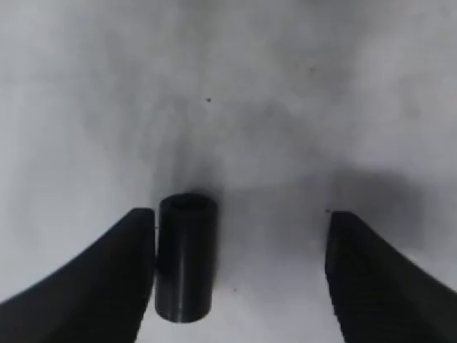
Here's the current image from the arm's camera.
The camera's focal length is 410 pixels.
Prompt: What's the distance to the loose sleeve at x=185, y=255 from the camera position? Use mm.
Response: 122 mm.

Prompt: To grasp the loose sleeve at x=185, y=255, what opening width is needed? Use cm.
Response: 1.8 cm.

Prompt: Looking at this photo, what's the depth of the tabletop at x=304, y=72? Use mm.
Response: 121 mm.

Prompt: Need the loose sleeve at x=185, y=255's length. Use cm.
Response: 3.8 cm.

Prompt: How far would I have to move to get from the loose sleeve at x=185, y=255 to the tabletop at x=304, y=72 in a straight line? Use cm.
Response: 6.4 cm.

